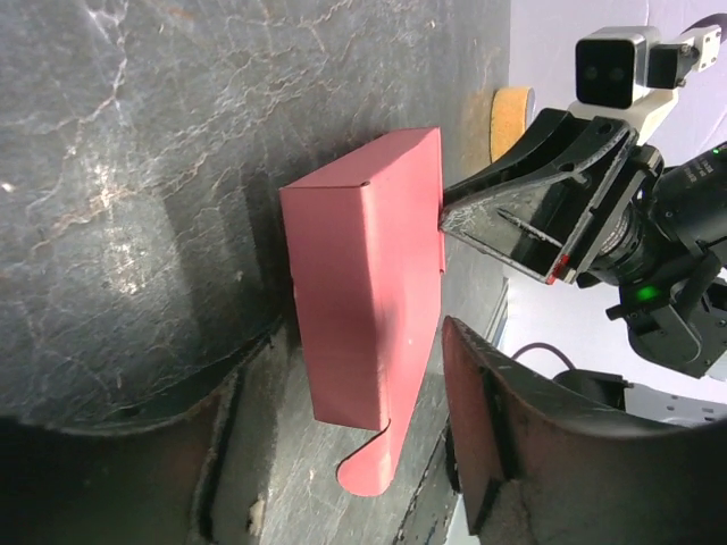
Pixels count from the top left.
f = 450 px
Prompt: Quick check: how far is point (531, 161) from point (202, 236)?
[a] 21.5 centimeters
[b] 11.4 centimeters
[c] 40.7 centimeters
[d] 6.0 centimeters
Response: [a] 21.5 centimeters

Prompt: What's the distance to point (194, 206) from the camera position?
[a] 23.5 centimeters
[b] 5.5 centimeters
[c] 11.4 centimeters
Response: [c] 11.4 centimeters

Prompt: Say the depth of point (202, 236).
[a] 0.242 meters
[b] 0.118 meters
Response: [b] 0.118 meters

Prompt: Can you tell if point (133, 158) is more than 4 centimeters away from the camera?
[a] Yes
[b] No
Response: [a] Yes

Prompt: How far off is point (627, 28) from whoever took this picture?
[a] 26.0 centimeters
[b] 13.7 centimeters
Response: [a] 26.0 centimeters

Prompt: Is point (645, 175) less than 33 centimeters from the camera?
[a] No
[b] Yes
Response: [b] Yes

